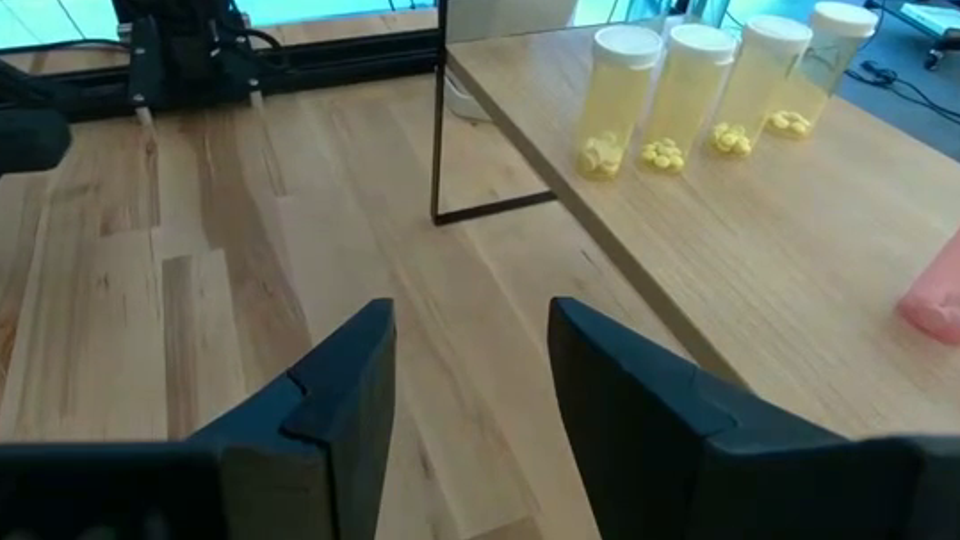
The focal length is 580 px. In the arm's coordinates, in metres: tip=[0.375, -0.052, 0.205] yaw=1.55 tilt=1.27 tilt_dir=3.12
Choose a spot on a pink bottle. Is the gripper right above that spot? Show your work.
Pink bottle: pixel (943, 302)
Spot straight below the gripper: below the picture
Error right in the picture ~ 0.167 m
Error up in the picture ~ 0.061 m
Picture right, in the arm's axes = (cos(yaw), sin(yaw)) = (cos(1.55), sin(1.55)) = (0.021, 1.000)
Picture up, in the arm's axes = (-sin(yaw), cos(yaw)) = (-1.000, 0.021)
Move = error right * picture right + error up * picture up = 0.167 * (0.021, 1.000) + 0.061 * (-1.000, 0.021) = (-0.057, 0.168) m
New position = tip + move = (0.375, -0.052) + (-0.057, 0.168) = (0.318, 0.116) m
Distance to move = sqrt((-0.057)**2 + 0.168**2) = 0.177 m
Lined up (within 0.02 m)? 0.177 >= 0.02, so no
